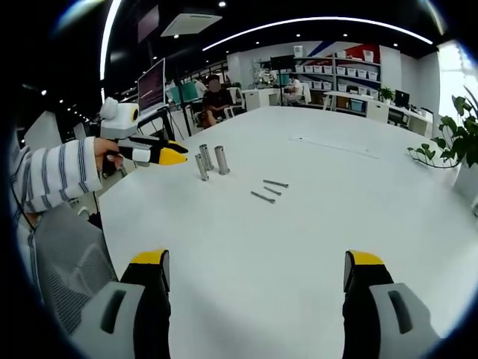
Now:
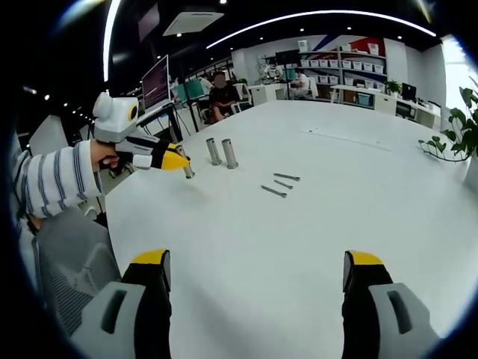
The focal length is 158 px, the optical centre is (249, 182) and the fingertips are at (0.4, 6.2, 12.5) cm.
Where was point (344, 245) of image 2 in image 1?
[339, 250]
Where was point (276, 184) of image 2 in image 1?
[265, 190]
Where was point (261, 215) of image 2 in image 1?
[251, 219]
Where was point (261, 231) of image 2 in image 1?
[251, 235]
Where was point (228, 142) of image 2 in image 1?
[220, 149]
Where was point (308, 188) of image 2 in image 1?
[298, 195]
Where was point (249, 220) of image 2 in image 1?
[240, 224]
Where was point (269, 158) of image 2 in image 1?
[261, 165]
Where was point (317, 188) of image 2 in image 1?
[305, 194]
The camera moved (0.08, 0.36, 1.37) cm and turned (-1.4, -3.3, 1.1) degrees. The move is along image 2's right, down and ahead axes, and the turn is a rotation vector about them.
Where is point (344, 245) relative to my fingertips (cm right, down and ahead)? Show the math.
In image 1: (339, 250)
Lens distortion: too large to triangulate
Estimated depth ≈ 15.9 cm
Right of the camera ≈ 11.8 cm
Down from the camera ≈ 7.8 cm
From the fingertips = (right, down, depth) - fingertips = (11.8, 7.8, 15.9) - (0.4, 6.2, 12.5) = (11.4, 1.6, 3.4) cm
Would closing now pinch that exact spot? no
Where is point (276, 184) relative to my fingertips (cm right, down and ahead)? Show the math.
In image 1: (265, 190)
Lens distortion: small
Corrected for the turn = (265, 190) rotated by (1.4, 3.3, -1.1) degrees = (274, 186)
Shift in x = 274 - 276 = -2 px, too small to triangulate
Estimated depth ≈ 27.9 cm
Right of the camera = (x - centre x) · depth / focal length = (276 - 249) · 27.9 / 158 = 4.8 cm
Down from the camera = (y - centre y) · depth / focal length = (184 - 182) · 27.9 / 158 = 0.4 cm
From the fingertips = (right, down, depth) - fingertips = (4.8, 0.4, 27.9) - (0.4, 6.2, 12.5) = (4.4, -5.8, 15.4) cm
Would closing now pinch that exact spot? no
